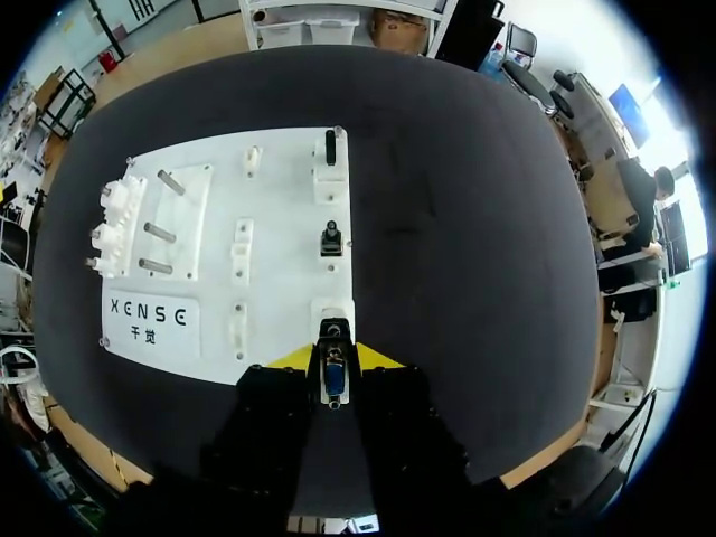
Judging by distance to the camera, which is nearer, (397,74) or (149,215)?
(149,215)

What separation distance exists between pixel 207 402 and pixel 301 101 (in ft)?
1.14

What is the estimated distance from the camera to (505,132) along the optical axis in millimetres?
262

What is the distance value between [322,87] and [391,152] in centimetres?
13.3

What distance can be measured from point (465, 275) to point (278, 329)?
18.3 cm

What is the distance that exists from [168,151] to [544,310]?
50.7cm

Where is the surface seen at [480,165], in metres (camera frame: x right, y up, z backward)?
(0.168, 0.120, -0.242)

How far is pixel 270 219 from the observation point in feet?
0.66

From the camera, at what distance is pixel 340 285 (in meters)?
0.19

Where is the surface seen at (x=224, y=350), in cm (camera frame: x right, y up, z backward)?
(-10.4, -7.7, -17.6)

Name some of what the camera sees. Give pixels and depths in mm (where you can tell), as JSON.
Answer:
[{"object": "small plug", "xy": [332, 375], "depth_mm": 95}, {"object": "white socket", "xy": [330, 311]}]

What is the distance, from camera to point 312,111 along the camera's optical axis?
235mm

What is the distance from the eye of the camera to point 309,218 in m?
0.20

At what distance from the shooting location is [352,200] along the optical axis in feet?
0.71

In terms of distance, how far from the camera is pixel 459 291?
211mm

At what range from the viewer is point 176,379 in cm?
16.9

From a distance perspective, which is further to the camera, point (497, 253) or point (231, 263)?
point (497, 253)
